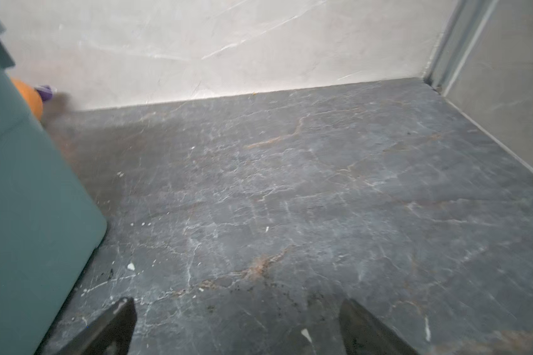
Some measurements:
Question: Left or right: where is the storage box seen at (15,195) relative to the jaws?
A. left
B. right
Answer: A

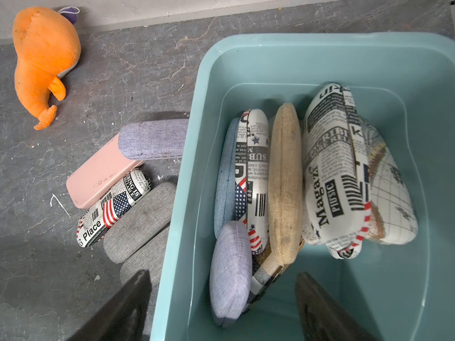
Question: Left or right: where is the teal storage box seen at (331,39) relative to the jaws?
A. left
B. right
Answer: B

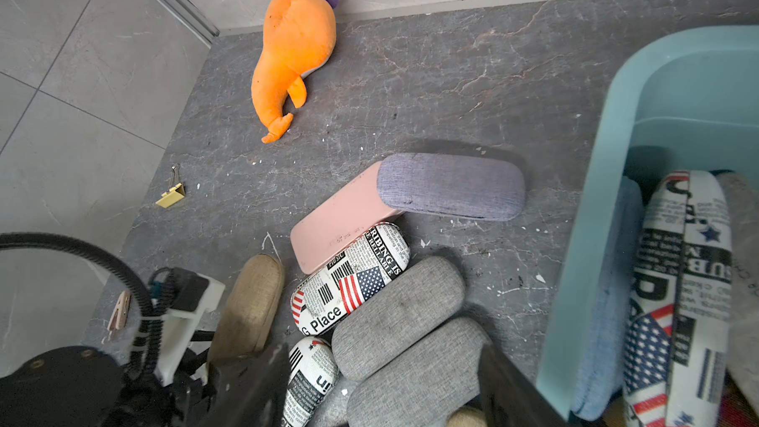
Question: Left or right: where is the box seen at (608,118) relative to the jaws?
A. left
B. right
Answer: B

